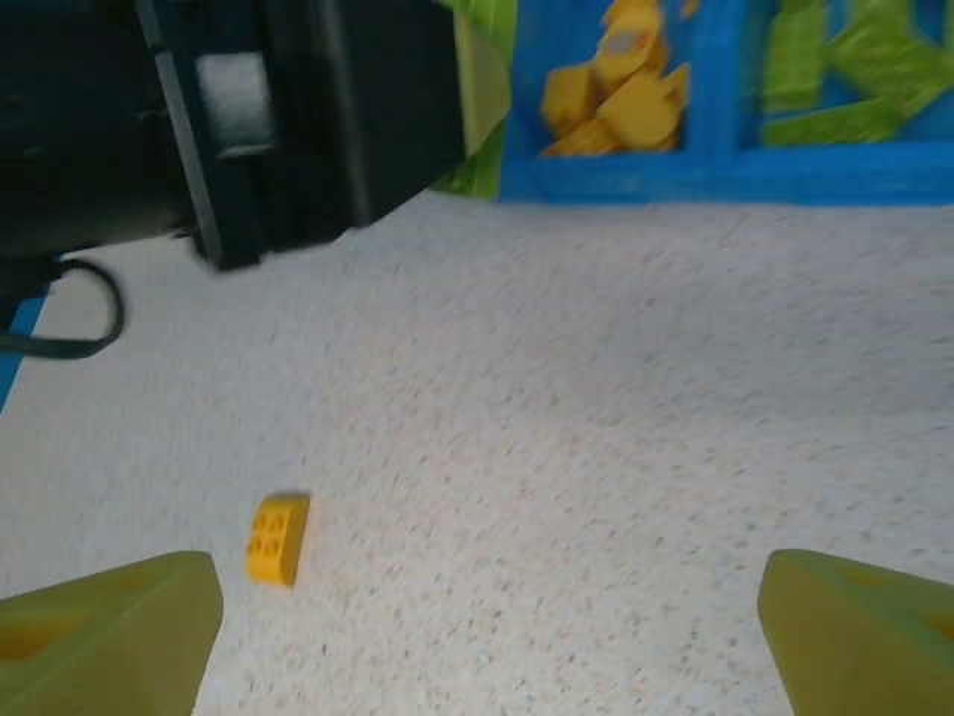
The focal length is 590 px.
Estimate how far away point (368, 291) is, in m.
0.47
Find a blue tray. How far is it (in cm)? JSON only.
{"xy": [720, 163], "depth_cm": 31.6}
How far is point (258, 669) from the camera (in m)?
0.39
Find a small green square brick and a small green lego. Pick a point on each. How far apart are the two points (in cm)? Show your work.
Small green square brick: at (889, 63), depth ≈ 33.1 cm
Small green lego: at (869, 120), depth ≈ 32.7 cm
Difference in the image plane ≈ 3.7 cm
Depth difference = 33.1 − 32.7 = 0.4 cm
Distance = √(difference in the image plane² + depth difference²) = √(3.7² + 0.4²) = 3.7 cm
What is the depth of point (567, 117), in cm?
41.3
